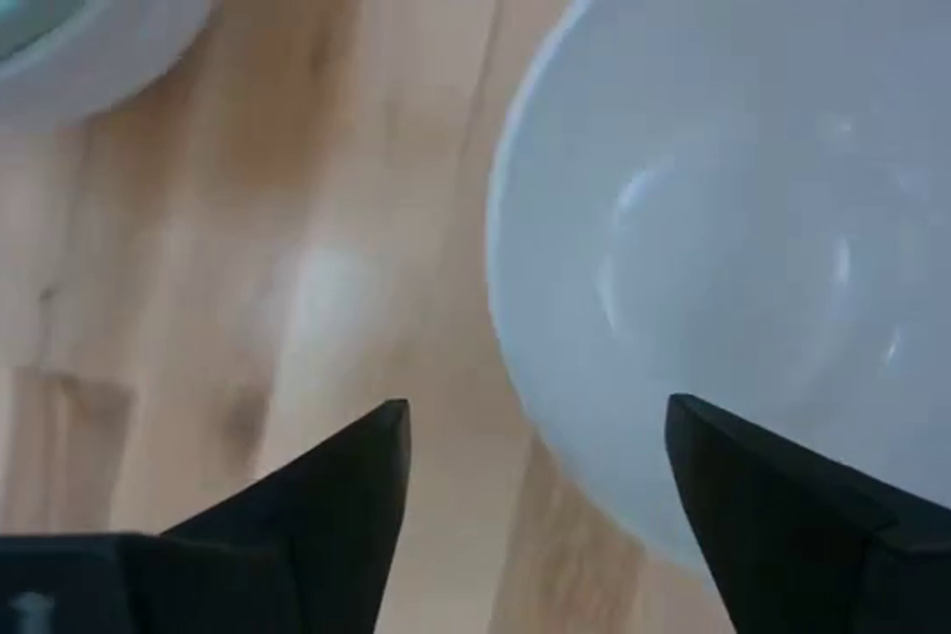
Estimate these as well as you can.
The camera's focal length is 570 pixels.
lateral correction for the white bowl near x=765, y=203	right
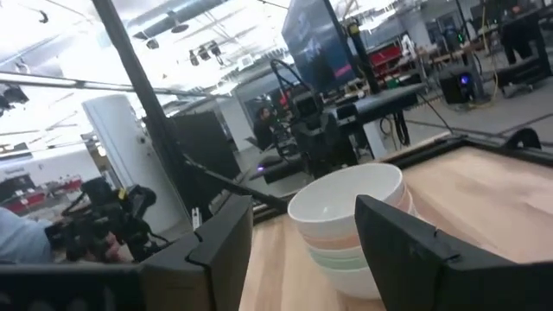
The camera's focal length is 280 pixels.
lateral correction for the white bowl near x=321, y=206	right
